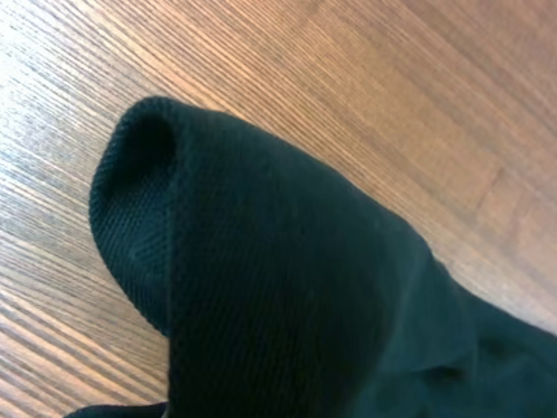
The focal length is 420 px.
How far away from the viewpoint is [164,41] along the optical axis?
0.210 metres

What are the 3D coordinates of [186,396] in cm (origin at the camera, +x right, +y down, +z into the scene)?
(-1.4, 2.8, 6.2)

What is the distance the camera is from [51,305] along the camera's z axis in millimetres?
184

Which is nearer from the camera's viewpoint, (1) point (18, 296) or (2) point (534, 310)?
(1) point (18, 296)

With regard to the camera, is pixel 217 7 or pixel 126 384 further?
pixel 217 7

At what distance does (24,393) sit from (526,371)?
0.303 m

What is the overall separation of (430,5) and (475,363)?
8.97 inches

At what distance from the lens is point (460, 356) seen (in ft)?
0.860

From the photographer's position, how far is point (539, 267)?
313 millimetres

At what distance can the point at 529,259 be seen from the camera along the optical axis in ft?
1.012

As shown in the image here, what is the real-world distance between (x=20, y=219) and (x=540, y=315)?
1.104 feet

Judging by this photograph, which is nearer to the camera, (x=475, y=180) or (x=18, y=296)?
(x=18, y=296)

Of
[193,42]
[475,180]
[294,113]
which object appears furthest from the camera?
[475,180]

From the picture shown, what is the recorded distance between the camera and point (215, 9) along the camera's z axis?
221mm

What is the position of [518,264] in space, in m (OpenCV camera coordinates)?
(0.165, 0.039, 0.304)

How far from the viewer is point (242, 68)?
226 millimetres

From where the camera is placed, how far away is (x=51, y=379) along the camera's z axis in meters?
0.183

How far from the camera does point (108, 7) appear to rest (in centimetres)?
19.9

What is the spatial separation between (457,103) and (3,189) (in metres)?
0.268

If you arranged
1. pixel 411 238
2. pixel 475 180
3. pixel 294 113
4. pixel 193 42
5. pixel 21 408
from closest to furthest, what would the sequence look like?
pixel 21 408 < pixel 193 42 < pixel 294 113 < pixel 411 238 < pixel 475 180

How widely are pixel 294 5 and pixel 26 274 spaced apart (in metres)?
0.197

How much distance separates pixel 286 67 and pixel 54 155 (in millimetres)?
130

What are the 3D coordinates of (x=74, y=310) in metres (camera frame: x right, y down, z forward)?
(-0.095, 0.047, 0.188)
